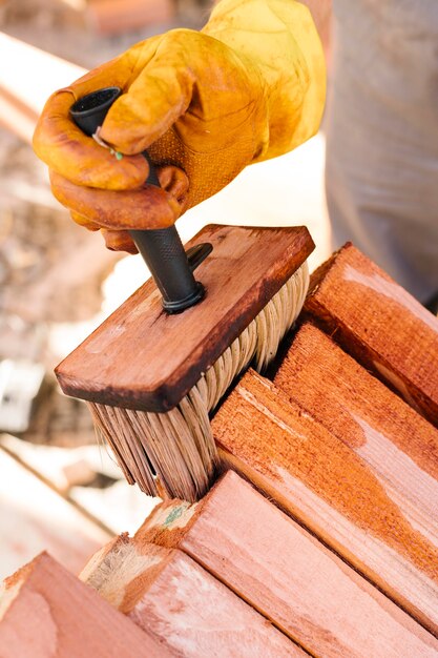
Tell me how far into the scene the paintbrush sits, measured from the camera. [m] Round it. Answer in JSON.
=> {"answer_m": 0.60}
